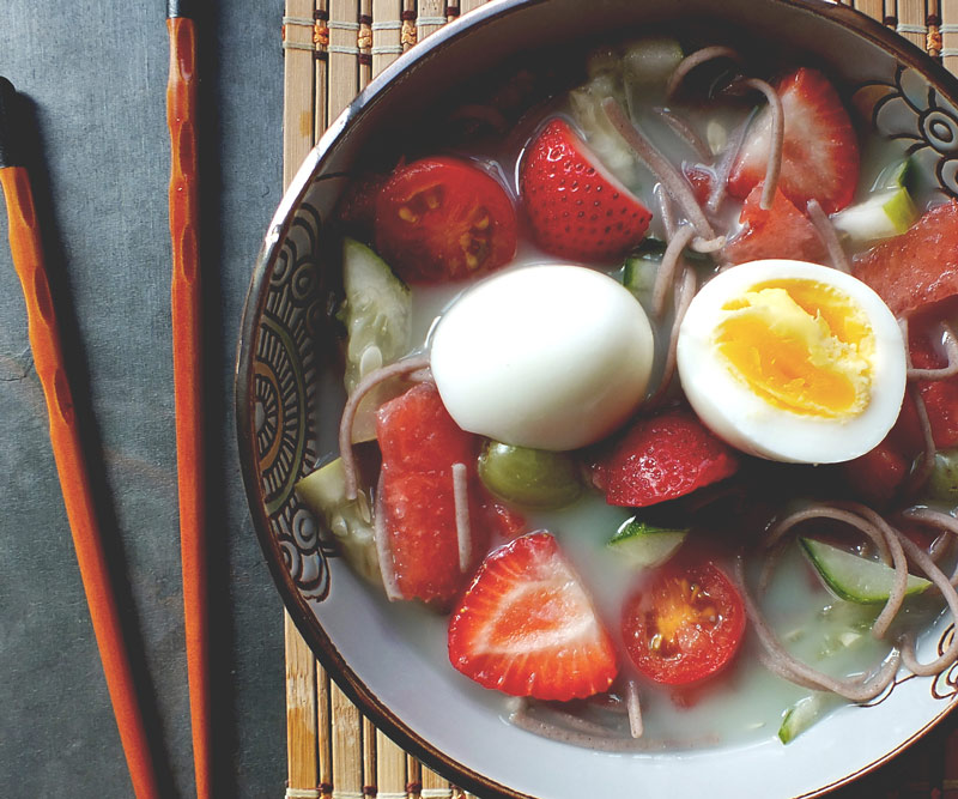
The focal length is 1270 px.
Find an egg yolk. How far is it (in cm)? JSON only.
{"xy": [800, 347], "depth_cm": 28.6}
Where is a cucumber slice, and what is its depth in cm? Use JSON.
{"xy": [371, 325], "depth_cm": 30.2}
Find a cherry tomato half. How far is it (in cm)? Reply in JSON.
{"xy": [444, 222], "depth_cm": 30.0}
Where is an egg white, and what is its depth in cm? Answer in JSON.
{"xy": [756, 410], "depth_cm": 28.5}
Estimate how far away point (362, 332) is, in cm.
30.2
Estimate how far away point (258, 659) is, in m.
0.329
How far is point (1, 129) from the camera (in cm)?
32.3
